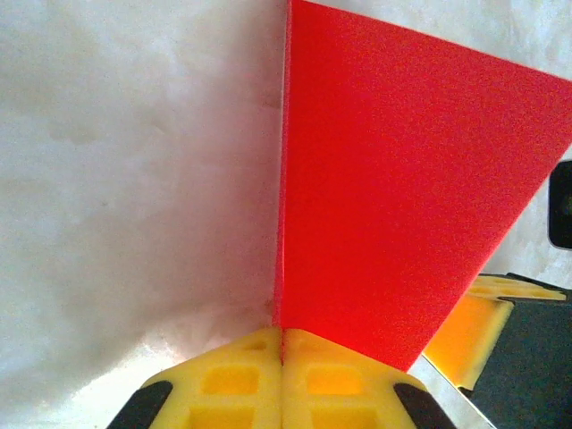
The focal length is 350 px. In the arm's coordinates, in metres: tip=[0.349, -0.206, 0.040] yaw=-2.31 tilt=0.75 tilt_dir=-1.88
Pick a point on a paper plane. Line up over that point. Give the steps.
Paper plane: pixel (402, 197)
Where the gripper would land: (231, 313)
Error right in the picture: about 0.039 m
Error up in the picture: about 0.038 m
Picture right, in the arm's axes = (cos(yaw), sin(yaw)) = (cos(-2.31), sin(-2.31)) = (-0.674, -0.739)
Picture up, in the arm's axes = (-sin(yaw), cos(yaw)) = (0.739, -0.674)
Move = error right * picture right + error up * picture up = 0.039 * (-0.674, -0.739) + 0.038 * (0.739, -0.674) = (0.002, -0.054) m
New position = tip + move = (0.349, -0.206) + (0.002, -0.054) = (0.351, -0.260) m
Distance to move = sqrt(0.002^2 + (-0.054)^2) = 0.054 m
Already lined up (within 0.02 m)? 0.054 >= 0.02, so no
